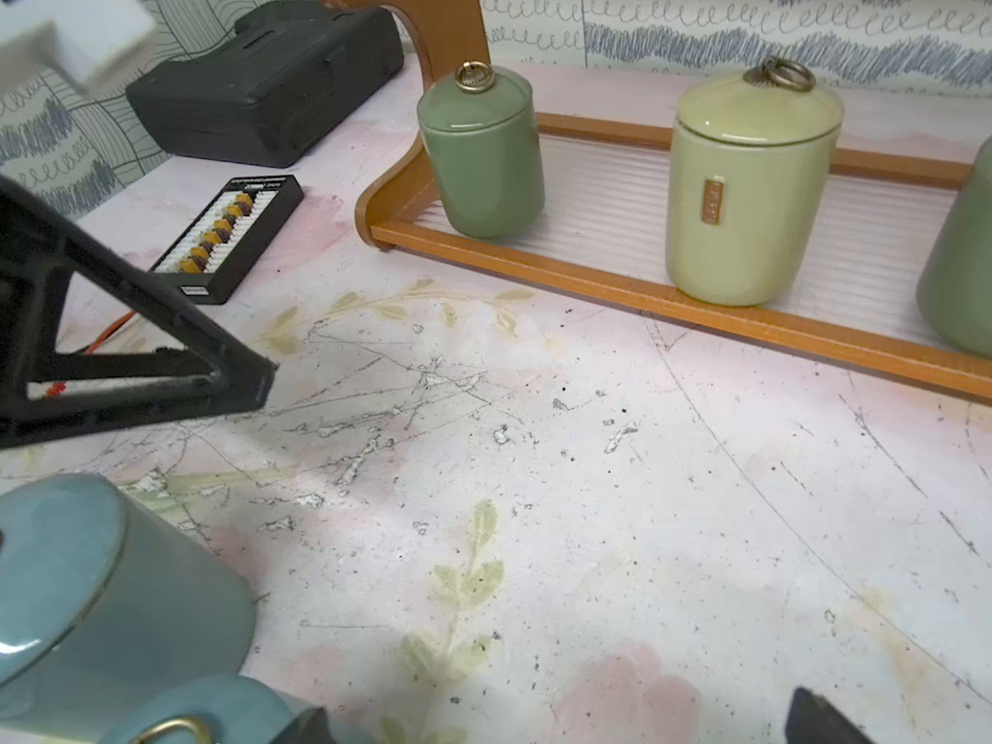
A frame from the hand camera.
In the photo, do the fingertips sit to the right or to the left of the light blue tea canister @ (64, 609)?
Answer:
right
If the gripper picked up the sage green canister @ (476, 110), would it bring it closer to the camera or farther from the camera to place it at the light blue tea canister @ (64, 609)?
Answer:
closer
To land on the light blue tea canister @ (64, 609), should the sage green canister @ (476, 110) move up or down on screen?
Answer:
down
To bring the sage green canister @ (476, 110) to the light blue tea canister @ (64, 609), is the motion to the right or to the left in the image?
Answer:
left
